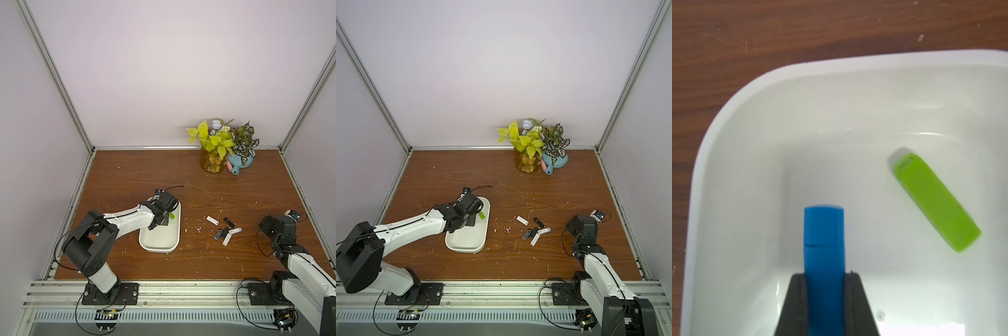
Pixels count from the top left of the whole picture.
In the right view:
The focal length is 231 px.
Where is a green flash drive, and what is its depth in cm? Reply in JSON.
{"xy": [936, 197], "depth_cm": 14.2}
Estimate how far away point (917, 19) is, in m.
0.165
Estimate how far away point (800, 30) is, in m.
0.177
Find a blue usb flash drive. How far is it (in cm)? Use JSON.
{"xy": [824, 234], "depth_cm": 9.1}
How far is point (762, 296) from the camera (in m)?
0.150
